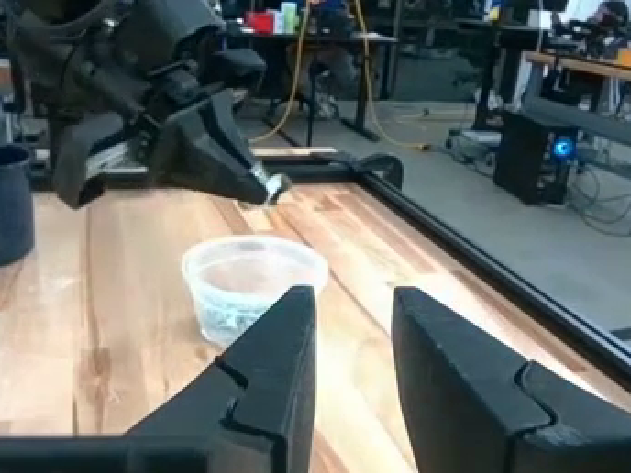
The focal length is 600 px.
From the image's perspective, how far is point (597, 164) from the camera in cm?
323.2

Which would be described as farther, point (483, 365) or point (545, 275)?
point (545, 275)

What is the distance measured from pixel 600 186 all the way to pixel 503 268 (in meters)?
3.43

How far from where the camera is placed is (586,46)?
124.64 inches

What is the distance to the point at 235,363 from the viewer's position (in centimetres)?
7.7

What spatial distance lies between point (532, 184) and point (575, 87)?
25.91 inches

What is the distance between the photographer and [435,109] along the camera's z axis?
487.9cm

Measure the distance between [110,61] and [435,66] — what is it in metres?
4.70

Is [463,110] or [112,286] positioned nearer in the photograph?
[112,286]

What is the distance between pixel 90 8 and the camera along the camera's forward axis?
0.36 m

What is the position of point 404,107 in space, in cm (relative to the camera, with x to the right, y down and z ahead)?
(72.4, -105.3, 486.1)

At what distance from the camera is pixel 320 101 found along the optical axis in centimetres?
386.5

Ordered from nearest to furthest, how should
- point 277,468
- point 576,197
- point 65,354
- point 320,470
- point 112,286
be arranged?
1. point 277,468
2. point 320,470
3. point 65,354
4. point 112,286
5. point 576,197

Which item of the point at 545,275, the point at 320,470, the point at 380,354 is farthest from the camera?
the point at 545,275

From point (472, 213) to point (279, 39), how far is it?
1506 millimetres

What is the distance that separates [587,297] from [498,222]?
0.73 meters

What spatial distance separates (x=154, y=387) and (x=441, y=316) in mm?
325

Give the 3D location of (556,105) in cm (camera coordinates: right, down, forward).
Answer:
(135.8, -73.9, 336.0)

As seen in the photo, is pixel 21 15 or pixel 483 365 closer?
pixel 483 365

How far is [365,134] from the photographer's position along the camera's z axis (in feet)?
13.42

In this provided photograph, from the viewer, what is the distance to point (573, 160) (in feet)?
10.43

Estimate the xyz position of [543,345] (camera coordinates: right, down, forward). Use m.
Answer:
(0.177, 0.084, 0.469)

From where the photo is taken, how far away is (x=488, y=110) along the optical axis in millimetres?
4225
